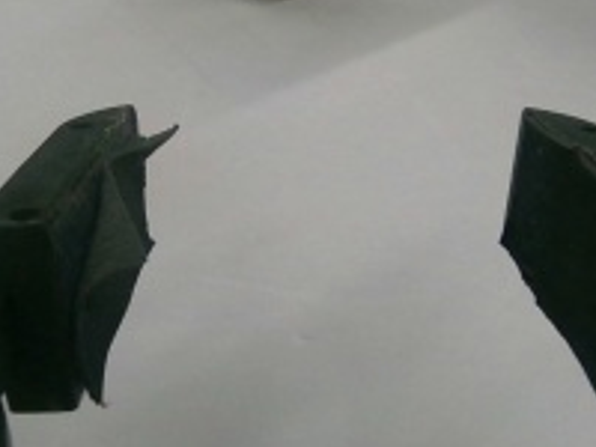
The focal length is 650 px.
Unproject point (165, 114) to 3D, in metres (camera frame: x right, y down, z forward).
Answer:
(-0.048, -0.040, 0.234)

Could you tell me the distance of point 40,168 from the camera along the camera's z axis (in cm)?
8.7

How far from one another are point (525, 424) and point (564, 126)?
0.102 meters

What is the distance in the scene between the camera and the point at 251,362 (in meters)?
0.179

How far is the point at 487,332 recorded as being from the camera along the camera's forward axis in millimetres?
188

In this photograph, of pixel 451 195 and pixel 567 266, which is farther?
pixel 451 195

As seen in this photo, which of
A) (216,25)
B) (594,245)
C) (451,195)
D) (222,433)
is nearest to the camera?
(594,245)

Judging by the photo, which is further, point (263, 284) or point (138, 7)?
point (138, 7)

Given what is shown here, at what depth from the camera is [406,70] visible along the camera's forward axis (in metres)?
0.256

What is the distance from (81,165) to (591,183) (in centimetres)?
6.9

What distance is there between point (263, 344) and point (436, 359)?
0.048m

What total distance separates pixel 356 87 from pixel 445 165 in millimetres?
48

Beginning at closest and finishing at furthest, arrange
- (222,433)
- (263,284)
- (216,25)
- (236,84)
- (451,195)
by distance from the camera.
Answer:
(222,433) < (263,284) < (451,195) < (236,84) < (216,25)

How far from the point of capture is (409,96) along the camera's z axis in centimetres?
24.7

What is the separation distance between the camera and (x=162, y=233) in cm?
20.3

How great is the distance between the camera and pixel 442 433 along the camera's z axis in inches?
6.69

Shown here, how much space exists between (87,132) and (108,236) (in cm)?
1.8

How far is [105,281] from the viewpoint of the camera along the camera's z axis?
0.088 metres

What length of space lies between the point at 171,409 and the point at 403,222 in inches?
3.65

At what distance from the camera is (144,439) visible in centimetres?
16.5

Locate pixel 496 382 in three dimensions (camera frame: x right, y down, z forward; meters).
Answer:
(0.054, 0.044, 0.179)

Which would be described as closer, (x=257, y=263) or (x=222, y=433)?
(x=222, y=433)

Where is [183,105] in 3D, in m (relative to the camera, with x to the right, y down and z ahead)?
(-0.042, -0.044, 0.238)
